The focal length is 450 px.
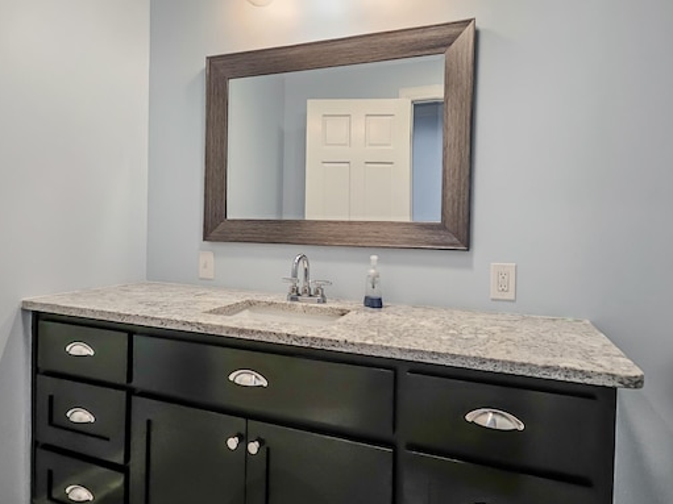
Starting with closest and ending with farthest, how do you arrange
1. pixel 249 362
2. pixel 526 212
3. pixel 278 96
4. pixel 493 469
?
pixel 493 469 → pixel 249 362 → pixel 526 212 → pixel 278 96

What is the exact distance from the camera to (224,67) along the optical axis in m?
1.92

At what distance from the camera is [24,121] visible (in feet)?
5.09

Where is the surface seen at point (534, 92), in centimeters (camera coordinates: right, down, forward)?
(66, -53, 151)

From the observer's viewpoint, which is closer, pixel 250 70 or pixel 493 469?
pixel 493 469

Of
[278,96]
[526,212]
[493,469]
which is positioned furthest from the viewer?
[278,96]

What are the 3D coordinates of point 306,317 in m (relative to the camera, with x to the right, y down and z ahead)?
(-0.11, 0.24, 1.67)

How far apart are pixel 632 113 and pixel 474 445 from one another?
3.66 ft

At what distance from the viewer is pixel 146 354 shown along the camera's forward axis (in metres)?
1.41

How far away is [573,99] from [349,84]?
786 mm

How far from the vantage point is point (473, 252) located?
1.61 metres

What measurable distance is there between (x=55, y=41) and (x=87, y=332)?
1.08 m

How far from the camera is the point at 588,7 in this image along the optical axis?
1440 mm

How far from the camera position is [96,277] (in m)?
1.89

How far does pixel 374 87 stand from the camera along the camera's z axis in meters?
1.71

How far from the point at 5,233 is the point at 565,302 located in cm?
188

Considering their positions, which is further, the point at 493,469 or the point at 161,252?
the point at 161,252

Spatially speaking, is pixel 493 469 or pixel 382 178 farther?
pixel 382 178

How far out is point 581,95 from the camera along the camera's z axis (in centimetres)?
146

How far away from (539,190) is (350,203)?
0.67m

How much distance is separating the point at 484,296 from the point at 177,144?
4.82ft

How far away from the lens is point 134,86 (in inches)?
79.0

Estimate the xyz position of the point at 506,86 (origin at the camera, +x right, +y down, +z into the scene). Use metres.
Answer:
(0.58, -0.57, 1.54)
